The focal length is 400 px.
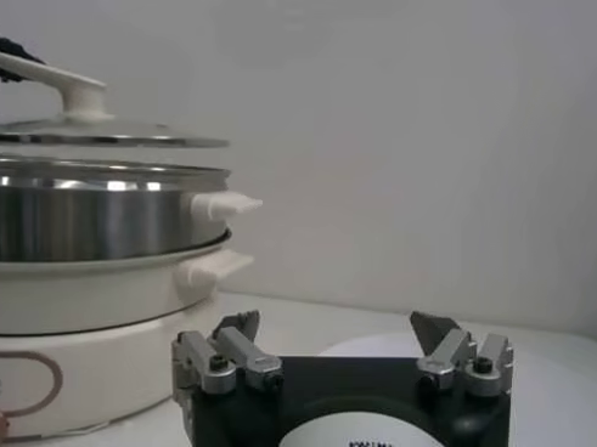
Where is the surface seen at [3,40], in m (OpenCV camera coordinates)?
(-0.301, -0.187, 0.426)

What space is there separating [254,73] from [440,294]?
47.4cm

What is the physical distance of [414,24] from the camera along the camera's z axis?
0.600m

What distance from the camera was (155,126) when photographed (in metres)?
0.732

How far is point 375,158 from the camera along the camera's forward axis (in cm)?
63.9

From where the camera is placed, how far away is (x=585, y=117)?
1.825 ft

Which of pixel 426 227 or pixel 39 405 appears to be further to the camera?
pixel 426 227

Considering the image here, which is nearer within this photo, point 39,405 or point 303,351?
point 39,405

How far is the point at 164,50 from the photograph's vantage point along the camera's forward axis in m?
0.709

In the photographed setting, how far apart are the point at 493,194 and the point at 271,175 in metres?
0.354

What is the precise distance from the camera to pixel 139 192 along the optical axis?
0.330 metres

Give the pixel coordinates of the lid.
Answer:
(71,134)

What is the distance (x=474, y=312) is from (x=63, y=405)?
1.842 ft

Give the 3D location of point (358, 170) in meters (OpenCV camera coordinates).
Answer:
(0.097, -0.085, 0.648)

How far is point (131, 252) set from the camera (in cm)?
33.3

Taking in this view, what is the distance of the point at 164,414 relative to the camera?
36.4 centimetres

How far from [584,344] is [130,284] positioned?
61.9 centimetres
